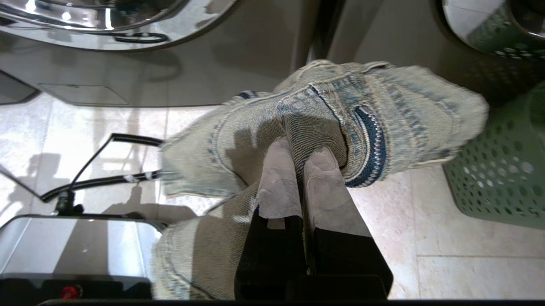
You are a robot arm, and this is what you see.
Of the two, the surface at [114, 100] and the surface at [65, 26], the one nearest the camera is the surface at [65, 26].
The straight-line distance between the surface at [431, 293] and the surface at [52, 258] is 31.7 inches.
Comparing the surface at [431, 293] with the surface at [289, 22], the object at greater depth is the surface at [431, 293].
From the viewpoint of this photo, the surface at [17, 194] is 28.3 inches away.
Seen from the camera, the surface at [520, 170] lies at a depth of 18.8 inches.
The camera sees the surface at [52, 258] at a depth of 18.0 inches.
